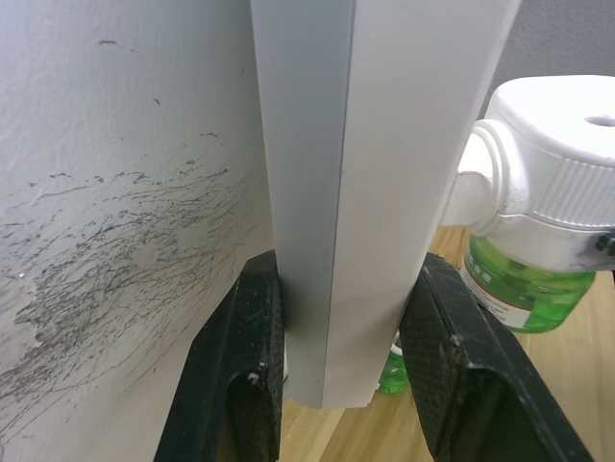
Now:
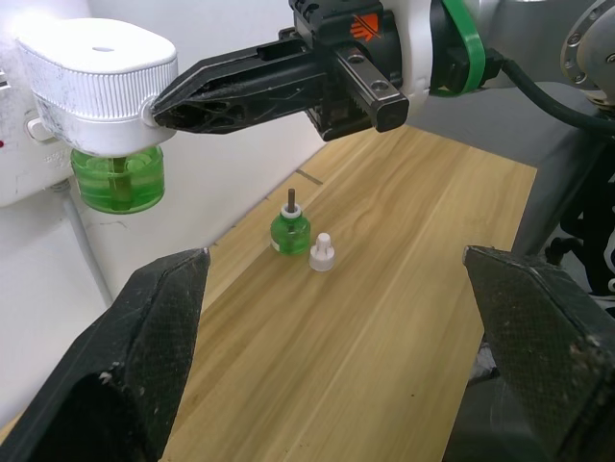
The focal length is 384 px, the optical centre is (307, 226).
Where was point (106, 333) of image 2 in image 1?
on the gripper
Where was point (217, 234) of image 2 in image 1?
hidden
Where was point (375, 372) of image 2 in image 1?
out of view
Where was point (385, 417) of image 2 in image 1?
out of view
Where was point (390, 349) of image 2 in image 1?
out of view
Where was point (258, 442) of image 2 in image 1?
out of view
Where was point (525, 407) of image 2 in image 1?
on the gripper
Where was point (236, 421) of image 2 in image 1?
out of view
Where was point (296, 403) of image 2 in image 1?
out of view
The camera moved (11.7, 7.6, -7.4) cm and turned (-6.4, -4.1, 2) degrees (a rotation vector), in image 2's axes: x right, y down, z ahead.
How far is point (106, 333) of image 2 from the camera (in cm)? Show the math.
Same point in image 1: it moves with the camera, so can't triangulate
Depth ≈ 6.4 cm
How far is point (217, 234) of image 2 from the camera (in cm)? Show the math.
Same point in image 1: hidden, so can't triangulate
Depth ≈ 44.3 cm
